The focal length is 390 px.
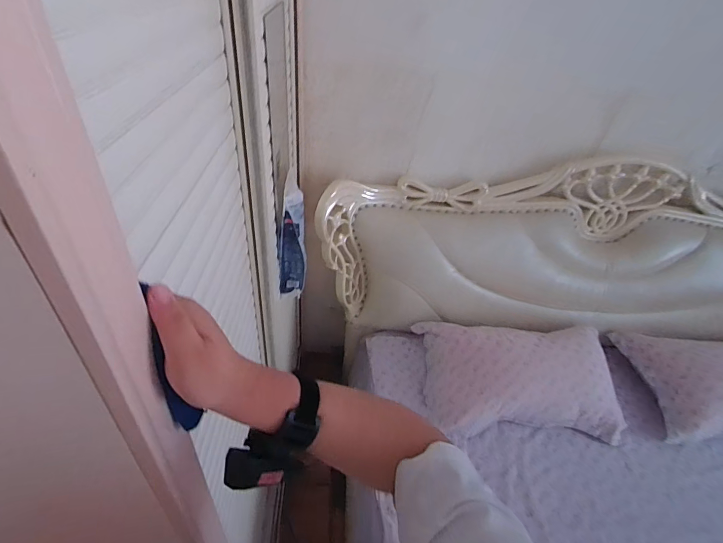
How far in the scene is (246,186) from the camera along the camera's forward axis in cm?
80.6

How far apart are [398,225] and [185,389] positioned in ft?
4.46

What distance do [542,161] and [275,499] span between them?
158.6cm

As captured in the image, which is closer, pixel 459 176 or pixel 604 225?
pixel 459 176

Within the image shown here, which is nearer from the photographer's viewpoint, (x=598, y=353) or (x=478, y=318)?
(x=598, y=353)

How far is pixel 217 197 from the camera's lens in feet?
2.09

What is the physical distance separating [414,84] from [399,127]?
6.03 inches

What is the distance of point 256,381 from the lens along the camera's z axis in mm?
332

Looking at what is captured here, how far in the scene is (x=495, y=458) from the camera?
49.17 inches

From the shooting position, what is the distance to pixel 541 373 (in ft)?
4.33

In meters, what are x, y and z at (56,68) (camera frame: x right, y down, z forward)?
(-0.139, -0.092, 0.173)

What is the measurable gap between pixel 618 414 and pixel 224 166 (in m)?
1.42

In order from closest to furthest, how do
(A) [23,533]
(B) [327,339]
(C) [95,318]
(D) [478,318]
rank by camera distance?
(C) [95,318], (A) [23,533], (D) [478,318], (B) [327,339]

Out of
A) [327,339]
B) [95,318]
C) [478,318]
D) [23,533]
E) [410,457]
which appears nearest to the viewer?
[95,318]

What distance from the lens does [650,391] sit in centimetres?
138.8

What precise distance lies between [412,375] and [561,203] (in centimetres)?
91.0

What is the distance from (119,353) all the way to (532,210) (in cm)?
161.7

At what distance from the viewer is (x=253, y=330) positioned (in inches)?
41.57

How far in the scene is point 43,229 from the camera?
16.7cm

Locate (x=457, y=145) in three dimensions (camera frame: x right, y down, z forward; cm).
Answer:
(35.4, -46.8, 145.5)

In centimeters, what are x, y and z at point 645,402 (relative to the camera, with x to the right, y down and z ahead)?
(95.9, 44.2, 136.1)

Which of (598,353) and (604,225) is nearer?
(598,353)

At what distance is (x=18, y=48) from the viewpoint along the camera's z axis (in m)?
0.15
